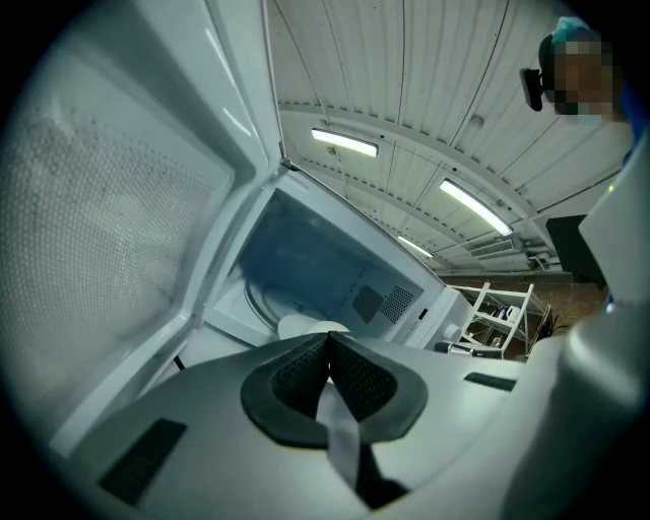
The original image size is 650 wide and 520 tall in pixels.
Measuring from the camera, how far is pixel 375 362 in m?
0.06

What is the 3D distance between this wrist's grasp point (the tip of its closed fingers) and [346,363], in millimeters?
30

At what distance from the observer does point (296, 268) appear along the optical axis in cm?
44.7

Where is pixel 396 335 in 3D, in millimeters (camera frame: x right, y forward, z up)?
(132, 262, -147)

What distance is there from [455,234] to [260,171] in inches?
170.93

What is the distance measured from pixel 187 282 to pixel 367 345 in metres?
0.17

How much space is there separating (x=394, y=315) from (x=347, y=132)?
9.757 feet

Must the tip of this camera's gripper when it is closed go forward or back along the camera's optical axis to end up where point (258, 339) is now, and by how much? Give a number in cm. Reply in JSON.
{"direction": "forward", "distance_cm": 10.7}

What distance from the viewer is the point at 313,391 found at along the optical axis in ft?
0.27

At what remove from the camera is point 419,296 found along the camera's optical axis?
10.11 inches

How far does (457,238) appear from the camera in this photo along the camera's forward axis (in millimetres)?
3058

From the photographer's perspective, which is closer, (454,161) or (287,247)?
(287,247)

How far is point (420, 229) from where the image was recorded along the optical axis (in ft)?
12.23

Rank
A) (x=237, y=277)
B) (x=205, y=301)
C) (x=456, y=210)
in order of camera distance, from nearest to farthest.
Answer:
(x=205, y=301) < (x=237, y=277) < (x=456, y=210)

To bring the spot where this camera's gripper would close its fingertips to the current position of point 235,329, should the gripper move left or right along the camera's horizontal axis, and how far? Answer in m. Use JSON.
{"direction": "left", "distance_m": 0.151}

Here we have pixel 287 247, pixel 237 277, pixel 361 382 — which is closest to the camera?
pixel 361 382

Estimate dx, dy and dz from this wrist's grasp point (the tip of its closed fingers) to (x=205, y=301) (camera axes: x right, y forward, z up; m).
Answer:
(-0.178, 0.068, -0.005)

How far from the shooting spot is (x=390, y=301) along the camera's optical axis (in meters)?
0.30

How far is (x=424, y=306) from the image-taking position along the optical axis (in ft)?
0.86

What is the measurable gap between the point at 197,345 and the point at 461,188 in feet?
8.47

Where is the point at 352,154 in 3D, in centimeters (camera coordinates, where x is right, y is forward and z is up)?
(51.3, 275.0, 212.0)

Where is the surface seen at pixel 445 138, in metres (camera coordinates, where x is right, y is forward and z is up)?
(1.444, 1.312, 1.483)

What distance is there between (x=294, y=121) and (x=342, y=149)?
114.2 centimetres

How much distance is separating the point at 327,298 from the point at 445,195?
305.4 centimetres

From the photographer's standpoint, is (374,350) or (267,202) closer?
(374,350)

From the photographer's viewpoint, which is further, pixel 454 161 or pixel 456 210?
pixel 456 210

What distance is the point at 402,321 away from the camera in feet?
0.86
